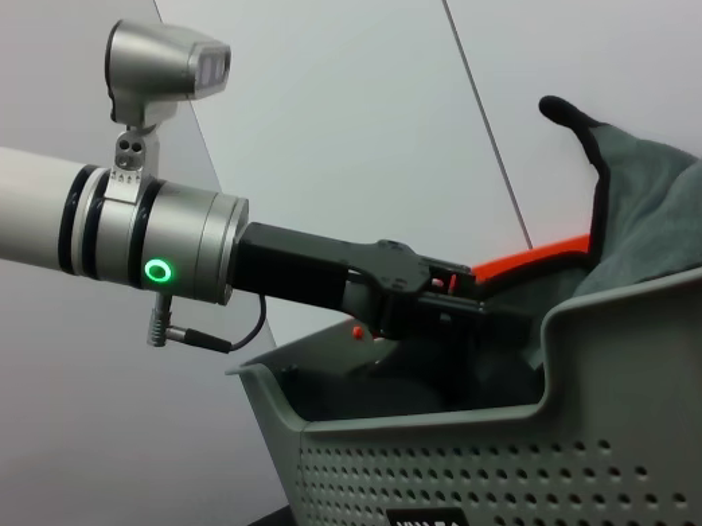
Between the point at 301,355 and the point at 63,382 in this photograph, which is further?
the point at 63,382

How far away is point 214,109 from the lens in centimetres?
91.0

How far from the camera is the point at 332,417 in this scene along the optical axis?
0.426m

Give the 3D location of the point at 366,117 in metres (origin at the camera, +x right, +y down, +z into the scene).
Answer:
(0.014, -0.130, 0.725)

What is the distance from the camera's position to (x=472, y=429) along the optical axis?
335 mm

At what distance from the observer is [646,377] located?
27.7 cm

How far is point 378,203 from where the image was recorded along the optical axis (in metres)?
0.739

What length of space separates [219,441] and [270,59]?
423 millimetres

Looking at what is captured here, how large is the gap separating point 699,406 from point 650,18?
32.7cm

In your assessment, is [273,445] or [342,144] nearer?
[273,445]

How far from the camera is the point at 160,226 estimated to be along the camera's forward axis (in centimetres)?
41.3

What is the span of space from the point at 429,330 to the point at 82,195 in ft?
0.621

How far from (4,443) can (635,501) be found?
0.660 m

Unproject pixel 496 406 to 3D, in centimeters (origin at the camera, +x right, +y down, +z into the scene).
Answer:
(6.0, 5.9, 33.8)

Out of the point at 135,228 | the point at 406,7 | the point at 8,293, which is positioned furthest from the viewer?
the point at 8,293

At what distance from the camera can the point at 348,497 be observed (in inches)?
16.58

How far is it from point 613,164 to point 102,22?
2.041 feet

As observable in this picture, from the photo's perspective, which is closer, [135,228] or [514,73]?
[135,228]

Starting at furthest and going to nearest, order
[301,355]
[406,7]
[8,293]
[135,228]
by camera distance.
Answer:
[8,293], [406,7], [301,355], [135,228]

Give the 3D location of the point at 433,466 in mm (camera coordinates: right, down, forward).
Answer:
(36, 89, 361)

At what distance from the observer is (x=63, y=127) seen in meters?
0.868

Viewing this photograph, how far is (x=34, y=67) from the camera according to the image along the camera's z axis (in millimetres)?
857

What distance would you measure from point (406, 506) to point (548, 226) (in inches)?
11.12
